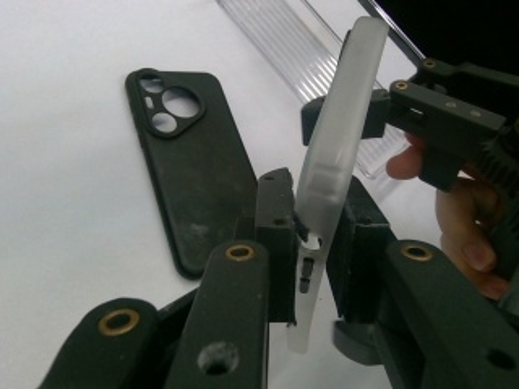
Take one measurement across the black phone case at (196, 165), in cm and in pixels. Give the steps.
Physical size: about 7.5 cm
Edges: (150, 179), (244, 152)
Apparent size = sqrt((244 - 150)^2 + (179 - 152)^2) = 98 px
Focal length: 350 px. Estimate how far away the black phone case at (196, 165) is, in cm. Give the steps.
Distance from the camera = focal length * physical size / apparent size = 350 * 7.5 / 98 = 26.8 cm
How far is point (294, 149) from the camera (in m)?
0.32
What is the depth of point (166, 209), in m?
0.23
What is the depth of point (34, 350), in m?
0.18
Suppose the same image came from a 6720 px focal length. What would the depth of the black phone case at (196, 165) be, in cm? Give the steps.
Distance from the camera = focal length * physical size / apparent size = 6720 * 7.5 / 98 = 514.3 cm
